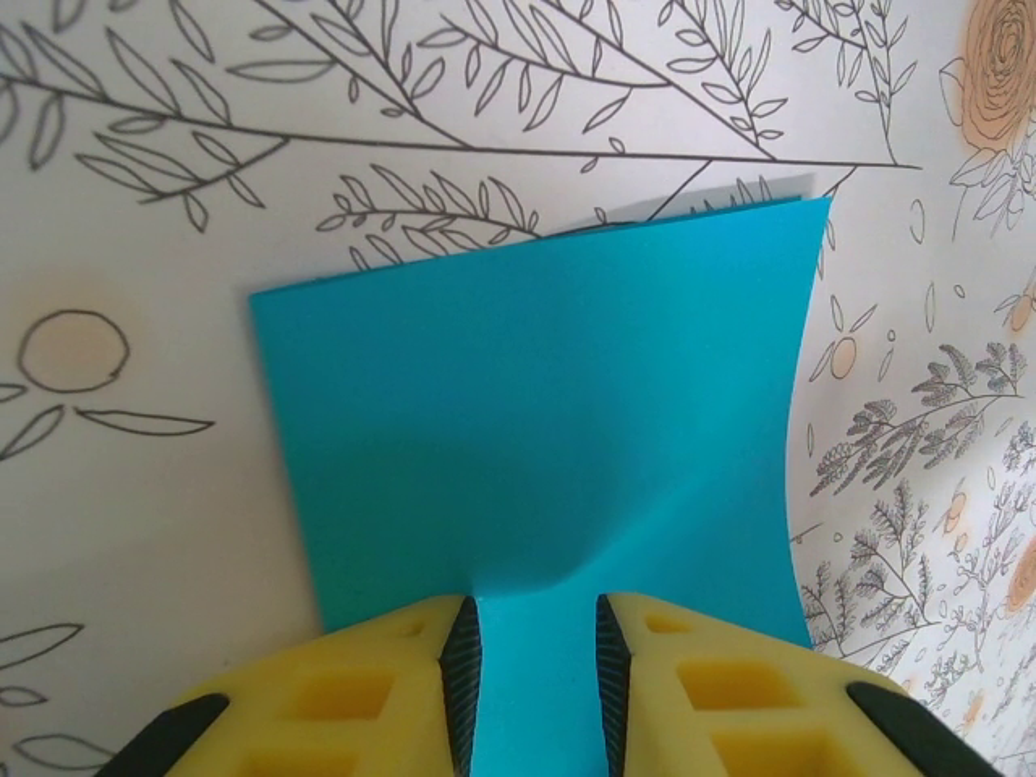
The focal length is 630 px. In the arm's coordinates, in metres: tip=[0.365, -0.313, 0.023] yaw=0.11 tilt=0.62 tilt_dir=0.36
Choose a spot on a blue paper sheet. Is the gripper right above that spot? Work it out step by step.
Blue paper sheet: pixel (538, 428)
Spot straight below the gripper: (515, 601)
Error right in the image ≈ 0.004 m
Error up in the image ≈ 0.029 m
Image right, in the arm's axes = (cos(yaw), sin(yaw)) = (cos(0.11), sin(0.11)) = (0.994, 0.110)
Image up, in the arm's axes = (-sin(yaw), cos(yaw)) = (-0.110, 0.994)
Move = error right · image right + error up · image up = 0.004 · (0.994, 0.110) + 0.029 · (-0.110, 0.994) = (0.001, 0.029) m
New position = tip + move = (0.365, -0.313) + (0.001, 0.029) = (0.366, -0.284) m
Length of the move = √(0.001² + 0.029²) = 0.029 m
Lined up (within 0.02 m)? 0.029 ≥ 0.02, so no
